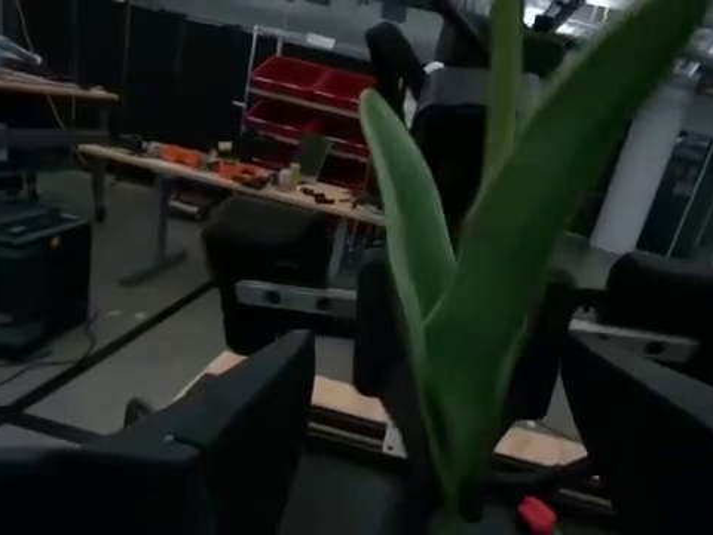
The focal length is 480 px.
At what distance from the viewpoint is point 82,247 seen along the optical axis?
7.875ft

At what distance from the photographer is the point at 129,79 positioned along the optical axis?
4482mm

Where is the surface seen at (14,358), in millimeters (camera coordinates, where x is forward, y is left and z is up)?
(2192, 1468, -395)

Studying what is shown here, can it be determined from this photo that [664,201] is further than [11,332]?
Yes

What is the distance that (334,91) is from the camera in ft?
13.358

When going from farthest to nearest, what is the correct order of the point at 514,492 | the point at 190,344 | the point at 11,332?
the point at 190,344
the point at 11,332
the point at 514,492

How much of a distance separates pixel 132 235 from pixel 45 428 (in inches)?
89.72

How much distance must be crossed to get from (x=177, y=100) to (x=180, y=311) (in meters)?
2.409

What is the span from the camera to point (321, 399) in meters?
0.785

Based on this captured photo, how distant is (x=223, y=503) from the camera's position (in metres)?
0.066

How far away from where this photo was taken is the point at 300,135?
3.993 m

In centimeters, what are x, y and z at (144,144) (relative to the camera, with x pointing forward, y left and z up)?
(313.2, 131.4, 76.7)

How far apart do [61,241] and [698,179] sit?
5646 millimetres

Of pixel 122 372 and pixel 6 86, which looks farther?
pixel 6 86

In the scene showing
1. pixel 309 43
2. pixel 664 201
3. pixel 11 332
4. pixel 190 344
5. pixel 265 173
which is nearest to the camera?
pixel 11 332

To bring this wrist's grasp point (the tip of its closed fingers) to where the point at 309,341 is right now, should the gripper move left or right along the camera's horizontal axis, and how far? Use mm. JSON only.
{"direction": "left", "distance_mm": 30}

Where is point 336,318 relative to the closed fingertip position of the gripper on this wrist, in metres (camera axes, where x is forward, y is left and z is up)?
(0.086, 0.028, 0.000)

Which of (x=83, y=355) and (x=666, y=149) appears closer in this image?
(x=83, y=355)

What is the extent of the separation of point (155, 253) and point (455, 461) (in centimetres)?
377.6

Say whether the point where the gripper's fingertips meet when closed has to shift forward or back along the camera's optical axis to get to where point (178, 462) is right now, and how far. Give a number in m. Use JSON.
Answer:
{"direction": "back", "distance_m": 0.051}

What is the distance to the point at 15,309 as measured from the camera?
218.0 cm

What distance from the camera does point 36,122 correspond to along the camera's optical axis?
349.8 cm

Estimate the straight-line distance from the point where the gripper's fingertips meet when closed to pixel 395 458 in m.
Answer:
0.615

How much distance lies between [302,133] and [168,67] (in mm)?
1441

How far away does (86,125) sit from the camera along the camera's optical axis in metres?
3.868

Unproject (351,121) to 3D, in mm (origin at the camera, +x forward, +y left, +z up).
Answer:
(3988, 33, 1205)

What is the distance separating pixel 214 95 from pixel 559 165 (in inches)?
188.26
